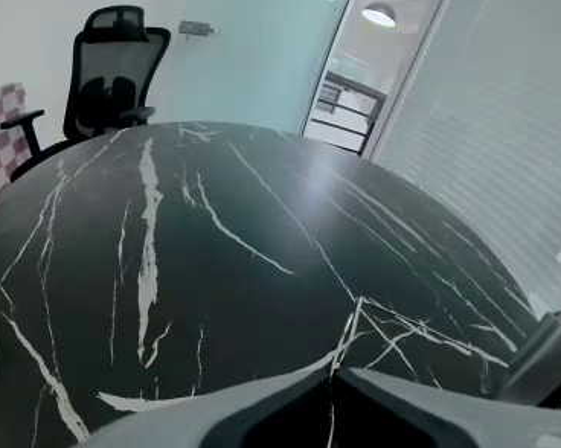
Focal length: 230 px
Input: Camera distance of the point at (523, 336)? Round it. Reply in plain English.
Output: Close to 7 inches.
Input: Distance from camera: which is greater, the point at (144, 128) or the point at (377, 284)? Reply in plain English.
Output: The point at (144, 128).
Input: distance camera the round table located at (148, 273)
Round it. Reply in plain English. If something is missing from the image, reply "skip".
Output: Depth: 7 inches.
